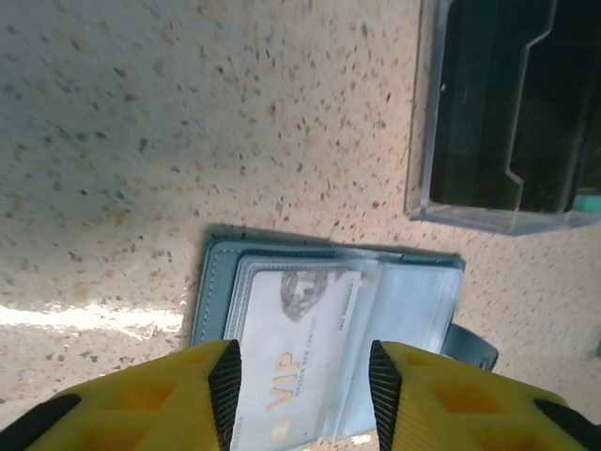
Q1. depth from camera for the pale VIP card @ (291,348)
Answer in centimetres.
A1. Approx. 15.3cm.

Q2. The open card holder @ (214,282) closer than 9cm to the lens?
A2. No.

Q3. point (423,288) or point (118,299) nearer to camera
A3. Point (118,299).

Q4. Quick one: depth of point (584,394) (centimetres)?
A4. Approx. 40.0cm.

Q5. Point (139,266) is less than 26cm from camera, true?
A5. Yes.

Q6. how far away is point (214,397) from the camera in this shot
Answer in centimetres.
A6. Approx. 7.0cm.

